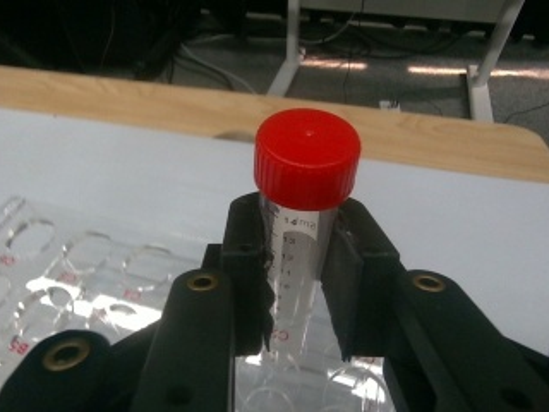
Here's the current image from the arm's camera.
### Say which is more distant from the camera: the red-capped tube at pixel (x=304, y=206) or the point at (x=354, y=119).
The point at (x=354, y=119)

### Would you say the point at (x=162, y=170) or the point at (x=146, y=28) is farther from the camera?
The point at (x=146, y=28)

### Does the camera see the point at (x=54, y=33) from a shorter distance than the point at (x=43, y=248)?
Nope

